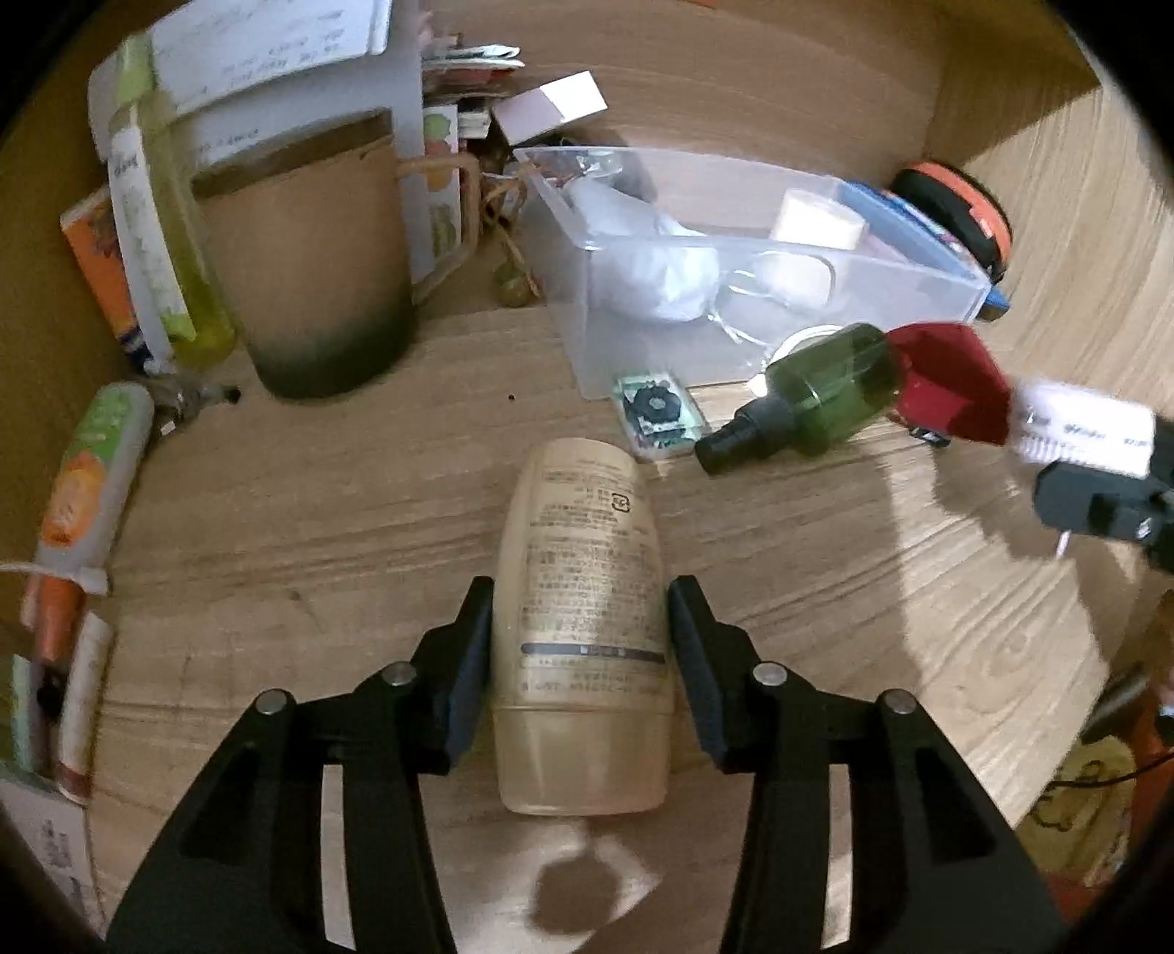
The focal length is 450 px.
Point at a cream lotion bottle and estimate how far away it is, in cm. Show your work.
Position in the image: (580, 580)
Edge pixels: (492, 627), (668, 627)
Size in pixels = 668 - 492 = 176 px
True size ≈ 4.2 cm
Distance = focal length · true size / size in pixels = 450 · 4.2 / 176 = 10.7 cm
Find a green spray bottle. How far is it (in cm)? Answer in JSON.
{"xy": [815, 401], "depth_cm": 14.9}
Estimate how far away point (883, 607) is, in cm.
13.3
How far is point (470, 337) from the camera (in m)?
0.208
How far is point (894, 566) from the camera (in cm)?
14.3
